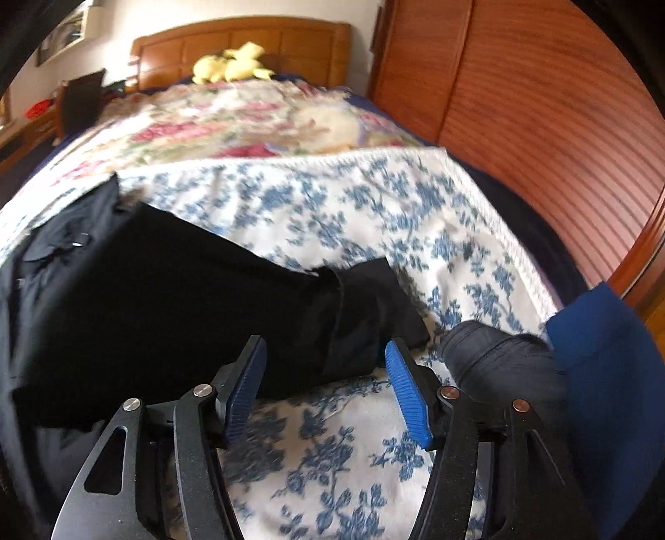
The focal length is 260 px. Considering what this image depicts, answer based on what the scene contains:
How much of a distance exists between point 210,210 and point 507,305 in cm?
37.1

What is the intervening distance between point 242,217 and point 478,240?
0.963 feet

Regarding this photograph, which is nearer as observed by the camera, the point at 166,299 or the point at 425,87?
the point at 166,299

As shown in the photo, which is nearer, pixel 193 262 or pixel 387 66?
pixel 193 262

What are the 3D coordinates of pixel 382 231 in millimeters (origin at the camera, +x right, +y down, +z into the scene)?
(67, -52, 293)

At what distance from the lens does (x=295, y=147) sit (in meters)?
0.482

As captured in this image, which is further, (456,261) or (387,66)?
(387,66)

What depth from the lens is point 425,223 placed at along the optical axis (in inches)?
11.77

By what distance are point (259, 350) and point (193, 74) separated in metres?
1.620

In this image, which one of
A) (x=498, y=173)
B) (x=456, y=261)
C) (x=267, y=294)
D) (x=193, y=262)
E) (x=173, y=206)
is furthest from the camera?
(x=498, y=173)

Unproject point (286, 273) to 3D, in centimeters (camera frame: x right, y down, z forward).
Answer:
(-2.9, -0.1, 19.2)

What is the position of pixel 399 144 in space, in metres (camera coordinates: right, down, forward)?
(0.145, -0.255, 0.439)

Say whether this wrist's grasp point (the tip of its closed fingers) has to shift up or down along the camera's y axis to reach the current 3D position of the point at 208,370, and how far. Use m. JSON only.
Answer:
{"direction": "down", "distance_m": 0.025}

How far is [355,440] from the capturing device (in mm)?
148

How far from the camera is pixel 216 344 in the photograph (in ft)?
0.496

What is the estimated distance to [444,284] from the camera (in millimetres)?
240

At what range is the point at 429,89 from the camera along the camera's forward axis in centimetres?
65.3

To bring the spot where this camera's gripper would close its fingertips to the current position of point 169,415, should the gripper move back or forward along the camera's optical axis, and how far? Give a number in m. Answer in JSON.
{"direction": "back", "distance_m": 0.066}

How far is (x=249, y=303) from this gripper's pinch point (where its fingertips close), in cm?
7.1

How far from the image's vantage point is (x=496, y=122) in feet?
1.385

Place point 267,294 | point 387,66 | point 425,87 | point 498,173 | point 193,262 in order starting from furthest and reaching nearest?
point 387,66
point 425,87
point 498,173
point 267,294
point 193,262

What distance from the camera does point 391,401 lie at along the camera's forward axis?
0.165 metres

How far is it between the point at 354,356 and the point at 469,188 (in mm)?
335

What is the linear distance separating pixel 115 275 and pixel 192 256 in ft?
0.187

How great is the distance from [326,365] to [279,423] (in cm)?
5.3

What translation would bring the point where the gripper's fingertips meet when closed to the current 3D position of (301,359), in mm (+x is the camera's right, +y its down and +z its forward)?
(-17, 19, 35)

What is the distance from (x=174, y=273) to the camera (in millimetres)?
148
